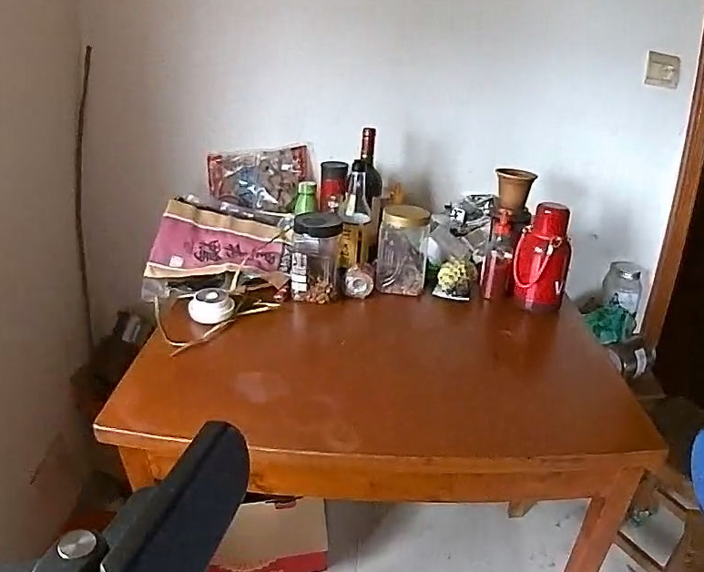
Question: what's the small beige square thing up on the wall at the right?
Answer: It looks like a light switch.

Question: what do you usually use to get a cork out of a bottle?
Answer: A corkscrew

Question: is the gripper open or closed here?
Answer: It can't be told for sure, since only one dark finger-like part is clearly in view at the bottom left.

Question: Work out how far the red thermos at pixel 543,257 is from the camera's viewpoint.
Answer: The z-distance from the camera to the red thermos at pixel 543,257 is 0.976 m.

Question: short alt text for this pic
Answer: Cluttered items along the back of a table

